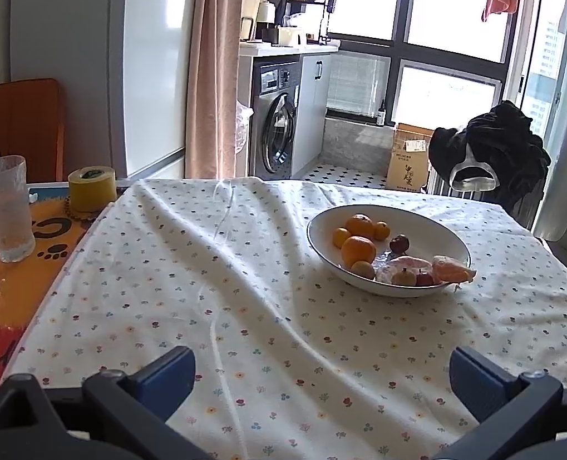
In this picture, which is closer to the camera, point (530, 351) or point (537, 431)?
point (537, 431)

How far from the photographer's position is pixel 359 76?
2.941 meters

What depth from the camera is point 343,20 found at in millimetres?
2789

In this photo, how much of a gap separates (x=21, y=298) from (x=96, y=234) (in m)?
0.143

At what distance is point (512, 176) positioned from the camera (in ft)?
4.114

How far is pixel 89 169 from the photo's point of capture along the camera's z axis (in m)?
0.634

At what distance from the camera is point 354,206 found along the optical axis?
579mm

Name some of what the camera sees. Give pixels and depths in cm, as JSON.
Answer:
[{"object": "yellow tape roll", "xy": [92, 190], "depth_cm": 59.5}, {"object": "dark red fruit", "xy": [400, 243], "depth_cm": 52.7}, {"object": "white bowl", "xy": [440, 227], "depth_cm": 54.3}, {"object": "fridge", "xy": [106, 65], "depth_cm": 99.8}]

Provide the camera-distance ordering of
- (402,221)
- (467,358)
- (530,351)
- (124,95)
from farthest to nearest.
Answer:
(124,95) > (402,221) > (530,351) > (467,358)

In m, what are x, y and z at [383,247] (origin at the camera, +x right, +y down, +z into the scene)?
(0.134, 0.023, 0.546)

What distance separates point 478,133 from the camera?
4.351ft

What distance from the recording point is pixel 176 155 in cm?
137.0

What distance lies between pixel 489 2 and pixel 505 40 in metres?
0.640

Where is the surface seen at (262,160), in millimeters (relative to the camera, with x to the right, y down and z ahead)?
(-105, -349, 2053)

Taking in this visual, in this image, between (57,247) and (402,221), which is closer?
(57,247)

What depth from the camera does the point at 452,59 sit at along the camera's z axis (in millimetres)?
2602

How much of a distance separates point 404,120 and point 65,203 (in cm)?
276.6

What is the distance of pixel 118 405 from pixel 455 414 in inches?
12.32
